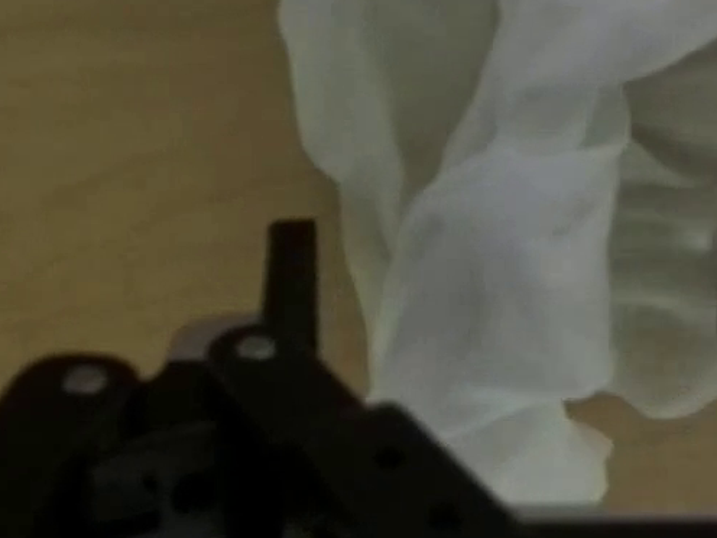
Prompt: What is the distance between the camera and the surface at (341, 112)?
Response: 0.170 metres

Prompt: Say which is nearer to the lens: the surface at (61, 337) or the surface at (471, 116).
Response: the surface at (471, 116)

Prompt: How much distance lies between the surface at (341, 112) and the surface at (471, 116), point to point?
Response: 0.023 metres

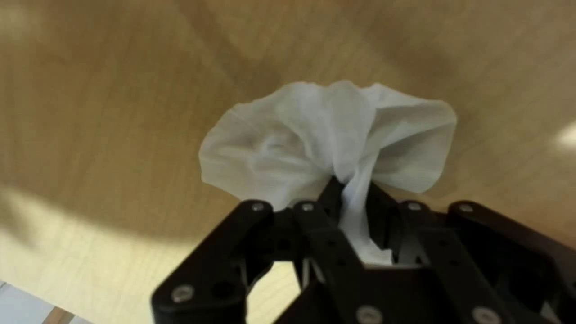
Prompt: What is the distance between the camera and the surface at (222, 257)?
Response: 0.097 metres

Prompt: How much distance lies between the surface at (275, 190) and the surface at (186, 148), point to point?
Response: 0.057 metres

